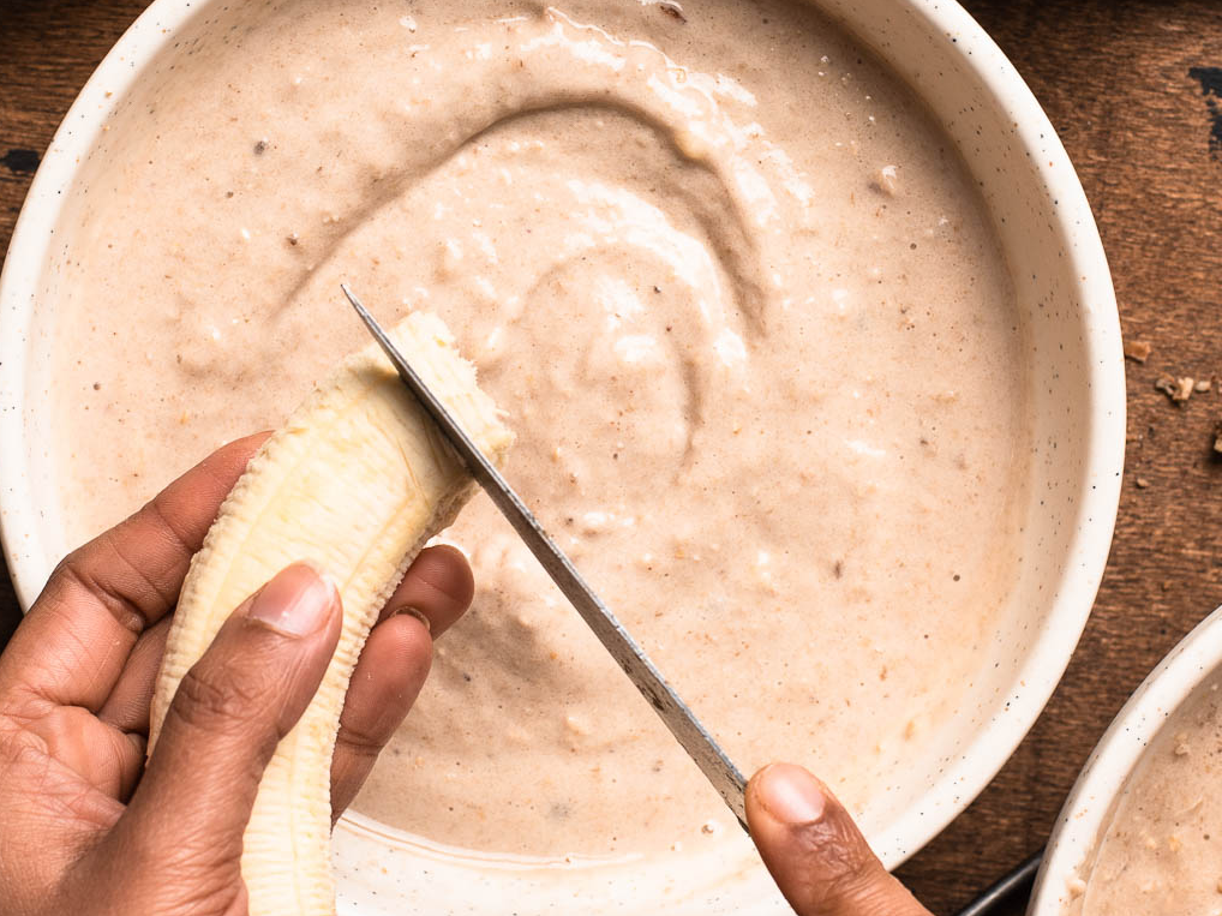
| the knife near (x=569, y=580) depth estimate | 42.8 cm. |
| the speckled ceramic bowl near (x=988, y=147) depth estimate | 48.6 cm. |
| depth to the peeled banana near (x=363, y=542) | 42.5 cm. |
| range the knife near (x=569, y=580) to the speckled ceramic bowl near (x=988, y=147) | 14.3 cm. |
